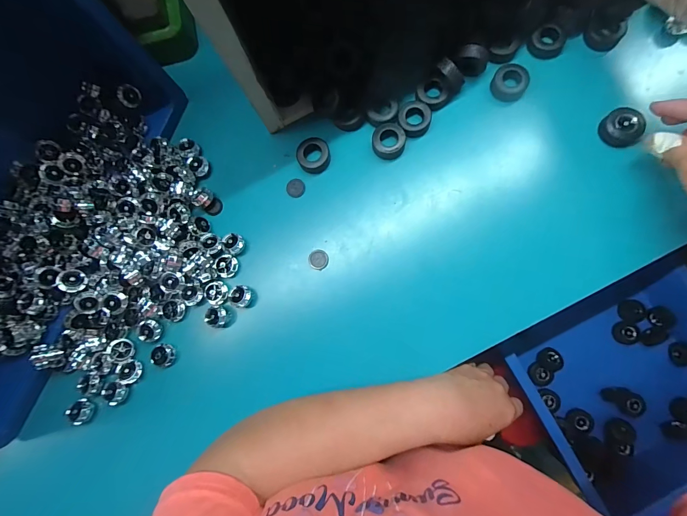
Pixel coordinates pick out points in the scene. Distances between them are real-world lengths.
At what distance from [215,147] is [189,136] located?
34 mm

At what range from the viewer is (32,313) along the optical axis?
394 mm

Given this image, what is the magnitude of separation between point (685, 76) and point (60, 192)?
736 mm

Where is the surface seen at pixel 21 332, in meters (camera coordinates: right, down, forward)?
(-0.376, 0.087, 0.391)

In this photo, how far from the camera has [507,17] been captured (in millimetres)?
357

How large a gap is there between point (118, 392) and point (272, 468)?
221mm

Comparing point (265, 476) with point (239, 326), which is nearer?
point (265, 476)

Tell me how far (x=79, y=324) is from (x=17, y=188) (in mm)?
174

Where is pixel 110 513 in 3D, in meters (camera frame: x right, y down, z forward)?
(-0.318, 0.348, 0.456)

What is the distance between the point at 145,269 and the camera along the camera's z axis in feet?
1.238

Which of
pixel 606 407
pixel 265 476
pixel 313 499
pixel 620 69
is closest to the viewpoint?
pixel 313 499

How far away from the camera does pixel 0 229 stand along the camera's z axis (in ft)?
1.240

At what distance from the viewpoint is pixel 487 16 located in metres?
0.359

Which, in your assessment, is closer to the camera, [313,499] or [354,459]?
[313,499]

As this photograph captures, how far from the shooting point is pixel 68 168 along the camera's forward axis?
0.390m

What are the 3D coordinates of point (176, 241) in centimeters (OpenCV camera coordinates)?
(-18.7, -1.8, 37.6)

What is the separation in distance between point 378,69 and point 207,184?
0.237m

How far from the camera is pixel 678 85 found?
39.3cm

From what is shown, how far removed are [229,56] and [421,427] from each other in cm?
36.0

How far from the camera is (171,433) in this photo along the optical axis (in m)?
0.499

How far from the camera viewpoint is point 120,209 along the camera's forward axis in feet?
1.269

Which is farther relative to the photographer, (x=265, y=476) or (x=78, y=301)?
(x=78, y=301)

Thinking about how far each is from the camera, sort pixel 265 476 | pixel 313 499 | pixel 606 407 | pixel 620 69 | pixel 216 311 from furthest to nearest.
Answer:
pixel 606 407 > pixel 620 69 > pixel 216 311 > pixel 265 476 > pixel 313 499
